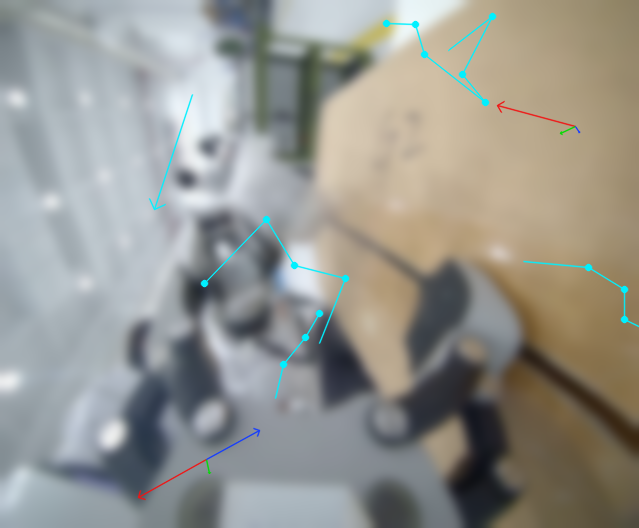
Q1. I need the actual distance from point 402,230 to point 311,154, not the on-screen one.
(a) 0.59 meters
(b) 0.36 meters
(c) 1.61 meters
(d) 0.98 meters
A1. c

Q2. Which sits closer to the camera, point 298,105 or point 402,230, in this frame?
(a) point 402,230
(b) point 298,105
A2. a

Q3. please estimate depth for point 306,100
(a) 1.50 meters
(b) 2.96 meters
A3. a

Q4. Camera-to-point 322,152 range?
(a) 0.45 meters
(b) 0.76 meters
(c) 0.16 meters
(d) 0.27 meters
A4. d

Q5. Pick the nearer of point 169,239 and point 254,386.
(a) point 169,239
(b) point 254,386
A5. b

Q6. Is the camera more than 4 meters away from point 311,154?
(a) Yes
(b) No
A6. b

